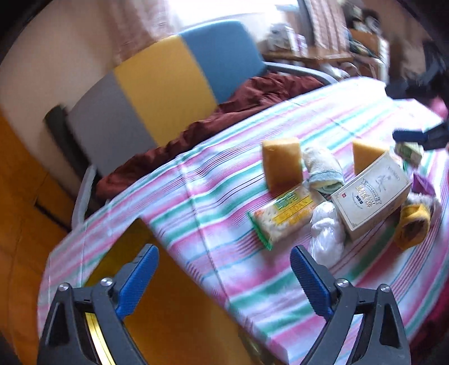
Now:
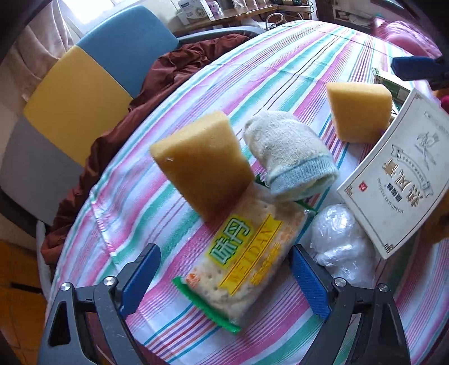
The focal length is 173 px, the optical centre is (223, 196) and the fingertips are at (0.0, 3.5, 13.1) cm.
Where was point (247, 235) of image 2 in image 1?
[295, 200]
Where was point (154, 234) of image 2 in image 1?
[233, 190]
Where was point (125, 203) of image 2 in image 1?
[213, 170]
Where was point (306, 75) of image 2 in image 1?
[350, 130]
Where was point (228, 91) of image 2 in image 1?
[299, 126]
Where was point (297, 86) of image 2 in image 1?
[342, 136]
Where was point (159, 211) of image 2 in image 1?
[241, 180]
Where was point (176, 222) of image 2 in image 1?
[251, 187]
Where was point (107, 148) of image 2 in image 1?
[202, 131]
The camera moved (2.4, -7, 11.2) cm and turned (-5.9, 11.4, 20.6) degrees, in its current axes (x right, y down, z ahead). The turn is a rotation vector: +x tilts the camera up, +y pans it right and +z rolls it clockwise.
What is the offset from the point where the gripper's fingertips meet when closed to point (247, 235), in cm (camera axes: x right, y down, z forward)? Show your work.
In image 1: (295, 200)
Lens distortion: small
Corrected for the turn = (295, 200) rotated by (5.9, -11.4, -20.6) degrees = (252, 164)
Disparity in y = 164 - 235 = -71 px
Pixels from centre = 164 - 196 = -32 px
Depth = (focal length * move down - pixels from centre * move ahead) / disparity = (173 * (-7) - (-32) * 11.2) / (-71) = (-1211 - (-358.4)) / (-71) = -852.6 / (-71) = 12.0 cm
Right of the camera = (x - centre x) * depth / focal length = (247 - 223) * 12.0 / 173 = 1.7 cm
Down from the camera = (y - centre y) * depth / focal length = (235 - 196) * 12.0 / 173 = 2.7 cm
Offset = (right, down, depth) - fingertips = (1.7, 2.7, 12.0) - (0.0, 3.5, 13.1) = (1.7, -0.8, -1.1) cm
Between the fingers? yes
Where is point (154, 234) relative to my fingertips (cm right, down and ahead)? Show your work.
In image 1: (233, 190)
Lens distortion: small
Corrected for the turn = (233, 190) rotated by (5.9, -11.4, -20.6) degrees = (193, 175)
Disparity in y = 175 - 234 = -59 px
Pixels from centre = 175 - 196 = -21 px
Depth = (focal length * move down - pixels from centre * move ahead) / disparity = (173 * (-7) - (-21) * 11.2) / (-59) = (-1211 - (-235.2)) / (-59) = -975.8 / (-59) = 16.5 cm
Right of the camera ~ -7.1 cm
Down from the camera ~ 3.9 cm
Offset = (right, down, depth) - fingertips = (-7.1, 3.9, 16.5) - (0.0, 3.5, 13.1) = (-7.1, 0.4, 3.4) cm
Between the fingers? no
